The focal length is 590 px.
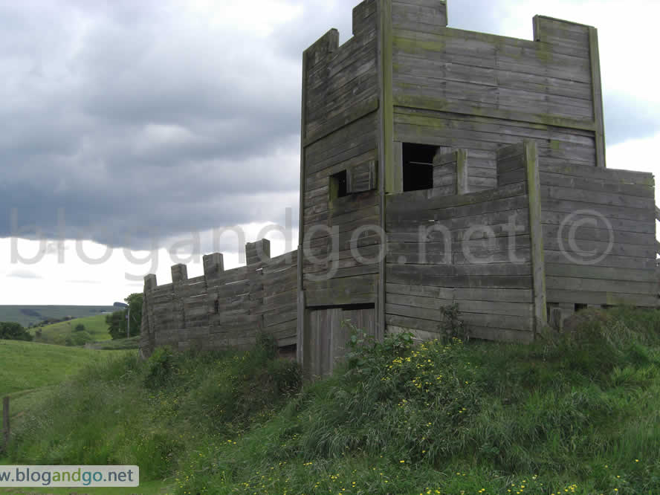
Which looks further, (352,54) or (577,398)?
(352,54)

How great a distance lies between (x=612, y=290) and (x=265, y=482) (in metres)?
5.97

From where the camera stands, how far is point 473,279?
8999 mm

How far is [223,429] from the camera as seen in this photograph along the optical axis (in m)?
11.6

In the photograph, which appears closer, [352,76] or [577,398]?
[577,398]

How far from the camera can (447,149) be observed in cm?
1125

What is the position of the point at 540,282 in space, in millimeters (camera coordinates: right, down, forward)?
(2892, 485, 8162)

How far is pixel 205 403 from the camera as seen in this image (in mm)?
12846

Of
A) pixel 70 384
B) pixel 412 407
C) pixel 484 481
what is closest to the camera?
pixel 484 481

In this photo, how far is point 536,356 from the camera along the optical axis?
7775 mm

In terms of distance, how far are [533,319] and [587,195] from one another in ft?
8.04

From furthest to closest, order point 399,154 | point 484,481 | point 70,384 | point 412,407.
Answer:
point 70,384
point 399,154
point 412,407
point 484,481

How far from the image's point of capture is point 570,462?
19.8ft

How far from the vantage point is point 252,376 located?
43.2 feet

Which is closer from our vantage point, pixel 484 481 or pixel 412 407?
pixel 484 481

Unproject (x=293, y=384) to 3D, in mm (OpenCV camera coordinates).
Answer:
(-795, 2956, 12697)

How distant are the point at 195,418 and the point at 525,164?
8467mm

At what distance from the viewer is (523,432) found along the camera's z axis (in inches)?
259

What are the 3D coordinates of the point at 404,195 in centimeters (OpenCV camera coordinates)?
(132, -92, 1044)

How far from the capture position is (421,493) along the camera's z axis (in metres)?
6.07

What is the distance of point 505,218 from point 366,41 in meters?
5.03

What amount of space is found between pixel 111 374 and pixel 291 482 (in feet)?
46.6

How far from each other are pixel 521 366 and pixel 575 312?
136 cm
